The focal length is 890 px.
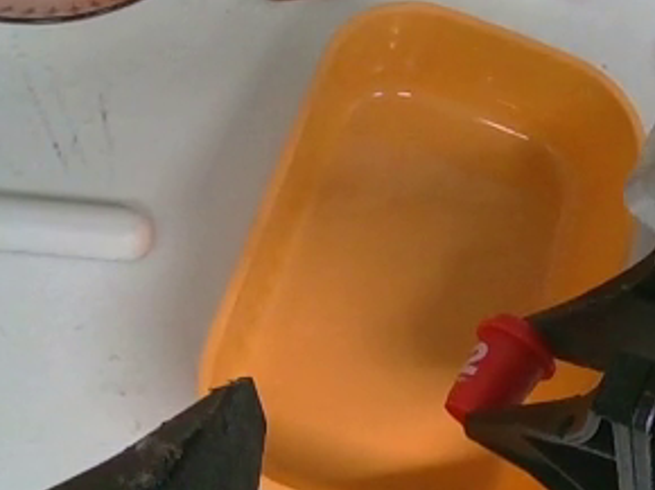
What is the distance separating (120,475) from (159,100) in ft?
1.26

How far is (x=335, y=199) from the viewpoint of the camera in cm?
45.5

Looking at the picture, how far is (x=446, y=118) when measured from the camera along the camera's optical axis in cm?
47.8

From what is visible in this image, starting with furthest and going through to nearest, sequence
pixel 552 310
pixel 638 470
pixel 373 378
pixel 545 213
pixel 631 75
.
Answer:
1. pixel 631 75
2. pixel 545 213
3. pixel 373 378
4. pixel 552 310
5. pixel 638 470

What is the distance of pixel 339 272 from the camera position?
1.452ft

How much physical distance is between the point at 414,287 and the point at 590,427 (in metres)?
0.20

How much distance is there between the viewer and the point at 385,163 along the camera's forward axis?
1.527 feet

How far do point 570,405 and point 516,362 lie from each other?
0.211ft

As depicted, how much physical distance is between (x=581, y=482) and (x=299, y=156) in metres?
0.19

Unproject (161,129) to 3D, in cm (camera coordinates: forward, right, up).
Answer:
(46.3, -8.4, 5.9)

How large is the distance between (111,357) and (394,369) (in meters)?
0.13

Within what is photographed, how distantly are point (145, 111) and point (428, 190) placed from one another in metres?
0.15

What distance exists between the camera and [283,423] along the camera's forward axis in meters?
0.41

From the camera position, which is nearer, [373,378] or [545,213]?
[373,378]

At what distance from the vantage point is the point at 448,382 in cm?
43.0

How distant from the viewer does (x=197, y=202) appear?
451 mm

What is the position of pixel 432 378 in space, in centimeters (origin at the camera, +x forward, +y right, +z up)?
(43.0, 5.2, -6.5)

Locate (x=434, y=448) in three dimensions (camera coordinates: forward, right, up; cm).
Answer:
(41.8, 5.2, -9.7)

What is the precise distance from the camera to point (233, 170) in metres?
0.46

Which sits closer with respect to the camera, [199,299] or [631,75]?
[199,299]

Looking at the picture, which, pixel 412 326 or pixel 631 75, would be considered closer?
pixel 412 326

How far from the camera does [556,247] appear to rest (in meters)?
0.46

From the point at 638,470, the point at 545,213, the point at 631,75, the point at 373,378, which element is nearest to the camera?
the point at 638,470
